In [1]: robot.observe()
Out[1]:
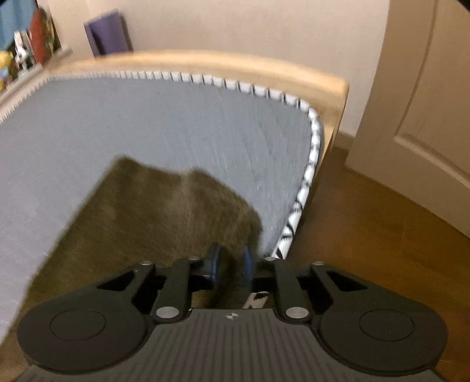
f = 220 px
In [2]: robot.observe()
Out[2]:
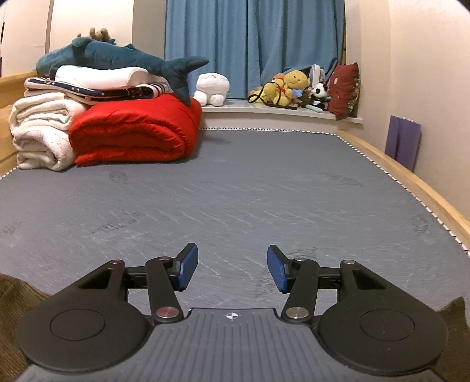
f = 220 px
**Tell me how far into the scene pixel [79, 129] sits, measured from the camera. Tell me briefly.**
The z-distance from the camera to pixel [79, 129] is 716 millimeters.

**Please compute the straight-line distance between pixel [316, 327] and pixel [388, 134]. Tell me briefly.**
From pixel [316, 327] to pixel [388, 134] it is 1295 millimeters.

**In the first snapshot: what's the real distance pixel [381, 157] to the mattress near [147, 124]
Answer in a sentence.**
The Euclidean distance from pixel [381, 157] to the mattress near [147, 124] measures 730 millimeters.

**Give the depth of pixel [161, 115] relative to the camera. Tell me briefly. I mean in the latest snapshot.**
The depth of pixel [161, 115] is 772 millimeters.

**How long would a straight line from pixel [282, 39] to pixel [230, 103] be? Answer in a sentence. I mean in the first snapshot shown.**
In the real scene, pixel [282, 39] and pixel [230, 103] are separated by 455 millimeters, point to point.

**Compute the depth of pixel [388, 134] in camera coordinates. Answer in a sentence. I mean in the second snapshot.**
The distance from the camera to pixel [388, 134] comes out to 959 millimeters.

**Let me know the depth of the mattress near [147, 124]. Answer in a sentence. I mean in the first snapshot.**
The range from the camera to the mattress near [147, 124] is 370 millimeters.

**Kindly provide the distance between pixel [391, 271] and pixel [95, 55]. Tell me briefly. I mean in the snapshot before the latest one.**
The distance from pixel [391, 271] to pixel [95, 55] is 1563 millimeters.

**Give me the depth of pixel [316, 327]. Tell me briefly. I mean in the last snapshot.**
In camera coordinates, pixel [316, 327] has a depth of 52 millimeters.

